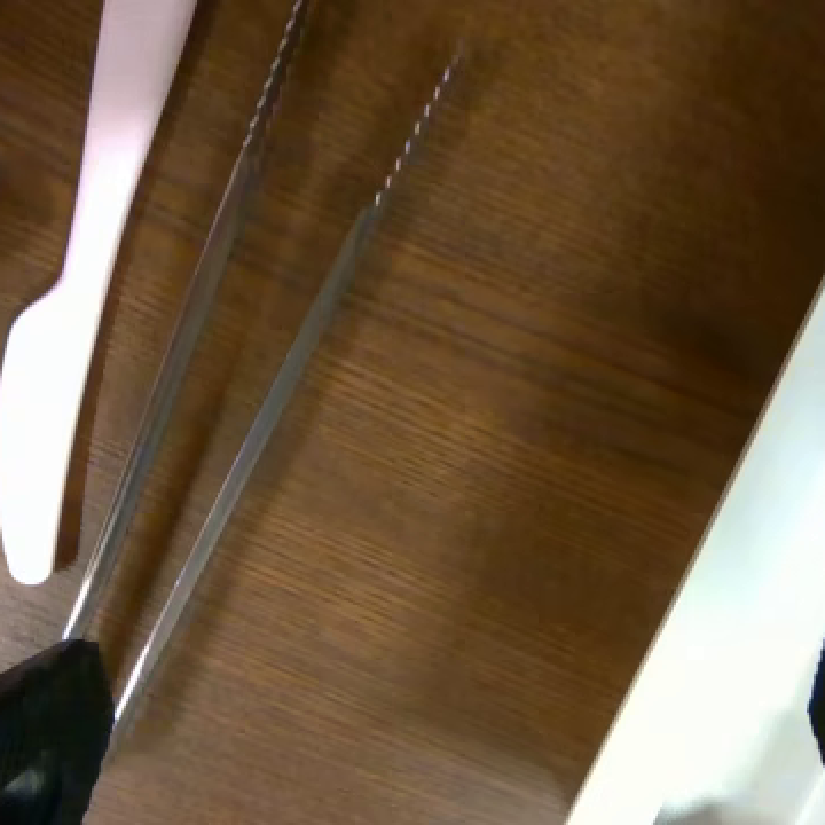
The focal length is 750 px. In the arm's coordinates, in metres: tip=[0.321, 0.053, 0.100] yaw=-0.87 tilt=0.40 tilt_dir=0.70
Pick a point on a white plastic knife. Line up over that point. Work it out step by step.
White plastic knife: at (35, 390)
Where the gripper would land: (463, 515)
Gap right in the picture ≈ -0.115 m
Gap up in the picture ≈ 0.033 m
Picture right, in the arm's axes = (cos(yaw), sin(yaw)) = (cos(-0.87), sin(-0.87)) = (0.645, -0.764)
Picture up, in the arm's axes = (-sin(yaw), cos(yaw)) = (0.764, 0.645)
Move = gap right × picture right + gap up × picture up = -0.115 × (0.645, -0.764) + 0.033 × (0.764, 0.645) = (-0.049, 0.109) m
Goal = tip + move = (0.321, 0.053) + (-0.049, 0.109) = (0.272, 0.162) m
Distance to move = √((-0.049)² + 0.109²) = 0.120 m
Lined up to begin with (within 0.02 m)? 0.120 ≥ 0.02, so no
